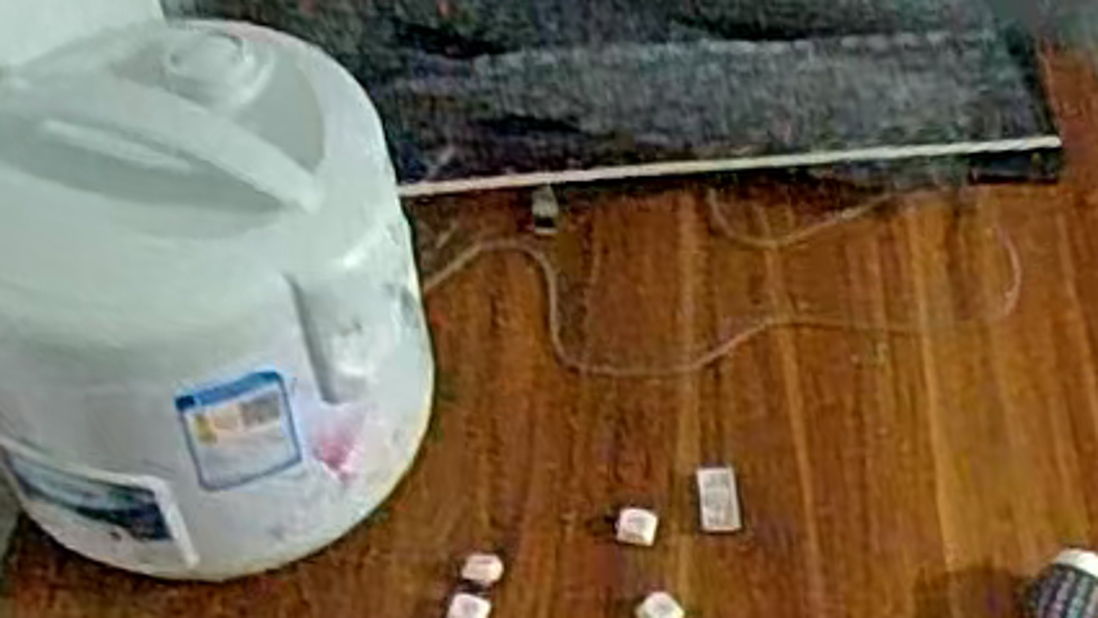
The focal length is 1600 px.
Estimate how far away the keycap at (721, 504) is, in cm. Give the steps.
Opposite edges: (715, 466), (722, 533)
Real span ≈ 3.5 cm
Span in the image = √((722 − 715)² + (533 − 466)²) = 67 px
Distance = focal length × real span / span in the image = 1600 × 3.5 / 67 = 83.6 cm
